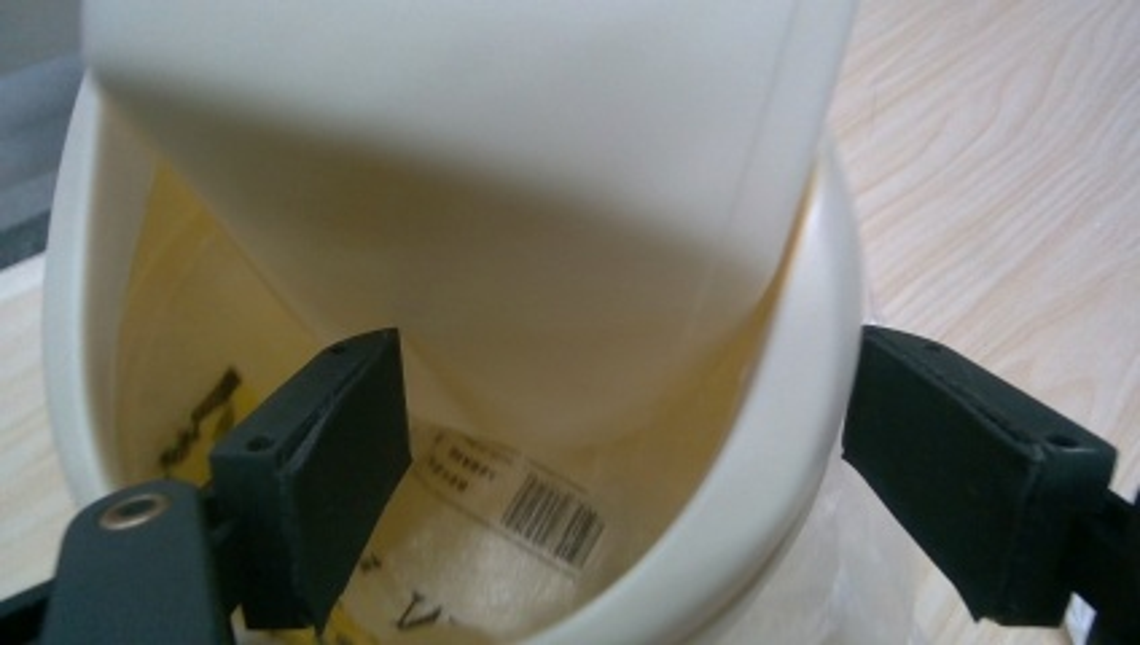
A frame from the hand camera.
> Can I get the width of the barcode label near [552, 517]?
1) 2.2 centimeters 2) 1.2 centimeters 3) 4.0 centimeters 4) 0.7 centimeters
1
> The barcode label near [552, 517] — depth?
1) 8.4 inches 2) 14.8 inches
1
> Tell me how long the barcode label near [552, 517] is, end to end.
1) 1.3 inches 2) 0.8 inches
1
